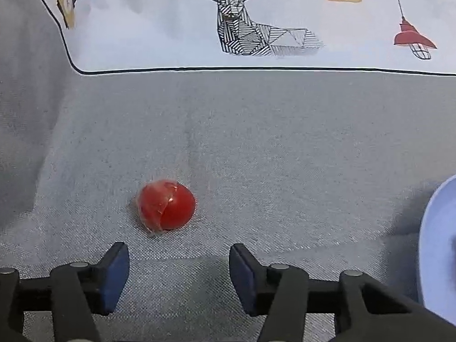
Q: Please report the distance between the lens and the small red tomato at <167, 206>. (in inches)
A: Roughly 7in
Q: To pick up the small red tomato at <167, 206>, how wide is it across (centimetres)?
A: Roughly 3cm
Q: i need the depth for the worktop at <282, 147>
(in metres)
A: Roughly 0.25m
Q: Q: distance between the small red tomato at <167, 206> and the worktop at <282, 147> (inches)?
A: Roughly 4in
